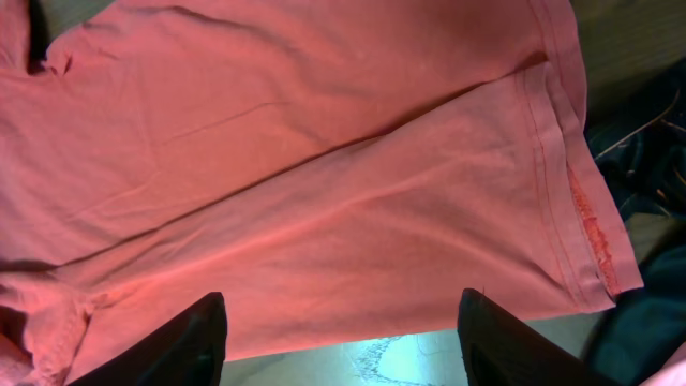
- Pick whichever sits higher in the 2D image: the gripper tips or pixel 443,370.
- the gripper tips
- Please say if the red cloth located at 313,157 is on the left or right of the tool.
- left
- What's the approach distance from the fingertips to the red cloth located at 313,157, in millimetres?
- ~189 mm
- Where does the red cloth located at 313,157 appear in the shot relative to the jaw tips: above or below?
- above
